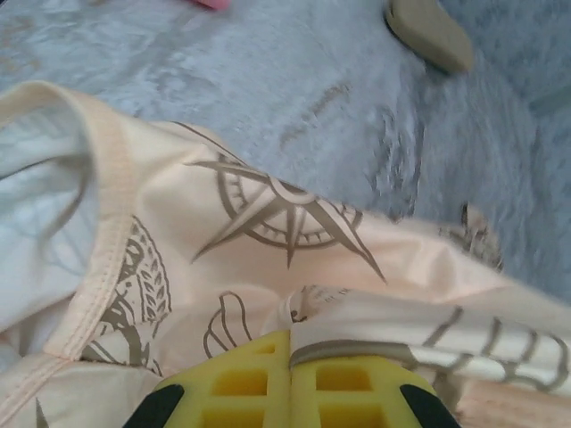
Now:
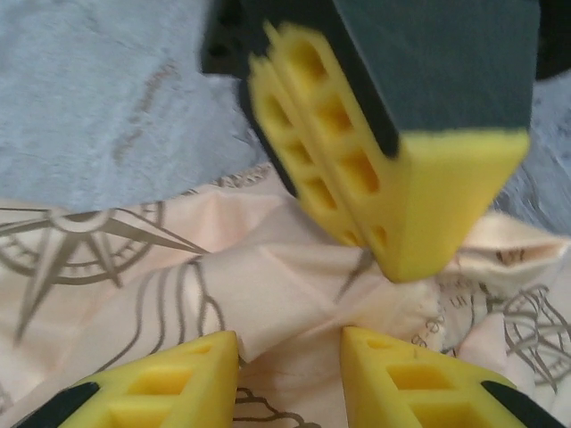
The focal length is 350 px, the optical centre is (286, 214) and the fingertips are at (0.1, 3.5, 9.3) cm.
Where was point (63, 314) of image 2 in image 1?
[230, 259]
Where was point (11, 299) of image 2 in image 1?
[207, 226]
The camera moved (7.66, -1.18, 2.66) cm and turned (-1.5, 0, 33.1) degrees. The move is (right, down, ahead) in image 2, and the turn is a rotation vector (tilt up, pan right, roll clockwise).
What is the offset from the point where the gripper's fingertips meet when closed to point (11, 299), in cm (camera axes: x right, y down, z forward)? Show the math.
In image 1: (207, 226)
Lens distortion: small
Corrected for the turn = (207, 226) rotated by (1.5, 0, -33.1) degrees = (224, 258)
Shift in x = 224 - 11 = 213 px
Pixels from centre = 224 - 286 = -62 px
Depth = (focal length * move right - pixels from centre * move ahead) / shift = (350 * 7.66 - (-62) * 2.66) / 213 = (2681 - (-164.92)) / 213 = 2845.92 / 213 = 13.4 cm
Right of the camera ~ -10.7 cm
Down from the camera ~ 3.3 cm
Offset = (right, down, depth) - fingertips = (-10.7, 3.3, 13.4) - (0.1, 3.5, 9.3) = (-10.8, -0.2, 4.1) cm
Between the fingers? no
